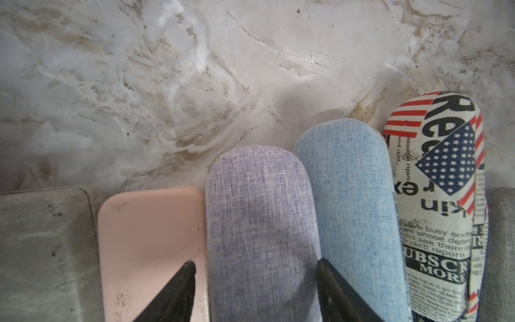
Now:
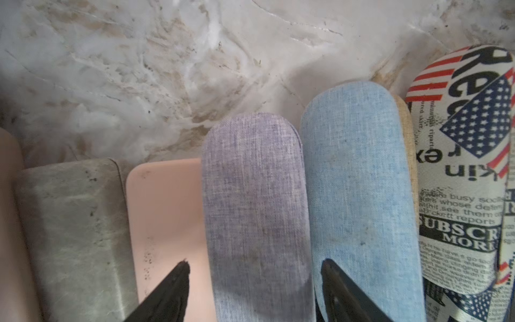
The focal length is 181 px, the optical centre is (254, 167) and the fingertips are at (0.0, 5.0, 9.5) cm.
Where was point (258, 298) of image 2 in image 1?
out of view
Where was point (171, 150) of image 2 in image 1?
[151, 175]
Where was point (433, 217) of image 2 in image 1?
[411, 247]
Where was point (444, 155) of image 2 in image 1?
[420, 189]
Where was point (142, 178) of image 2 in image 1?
[118, 210]
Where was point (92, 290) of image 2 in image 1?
out of view
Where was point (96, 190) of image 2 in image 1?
[60, 226]
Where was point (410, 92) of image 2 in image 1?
[388, 126]
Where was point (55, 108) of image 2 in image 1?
[15, 126]
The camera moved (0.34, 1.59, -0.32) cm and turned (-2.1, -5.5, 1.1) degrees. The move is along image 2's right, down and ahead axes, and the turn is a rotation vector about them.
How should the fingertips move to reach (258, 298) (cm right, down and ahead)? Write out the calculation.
Match in image 1: out of view, so can't triangulate
Estimated depth ≈ 9.0 cm
Right of the camera ≈ 0.2 cm
Down from the camera ≈ 6.1 cm
From the fingertips = (right, down, depth) − fingertips = (0.2, 6.1, 9.0) − (0.0, 5.0, 9.5) = (0.2, 1.1, -0.5) cm
Between the fingers? yes
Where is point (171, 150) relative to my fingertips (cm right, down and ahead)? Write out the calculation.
Match in image 1: (151, 175)
Lens distortion: small, but non-square pixels can throw off triangulation
Estimated depth ≈ 15.7 cm
Right of the camera = (x − centre x) × depth / focal length = (171 − 254) × 15.7 / 181 = -7.2 cm
Down from the camera = (y − centre y) × depth / focal length = (150 − 167) × 15.7 / 181 = -1.5 cm
From the fingertips = (right, down, depth) − fingertips = (-7.2, -1.5, 15.7) − (0.0, 5.0, 9.5) = (-7.2, -6.5, 6.2) cm
Between the fingers? no
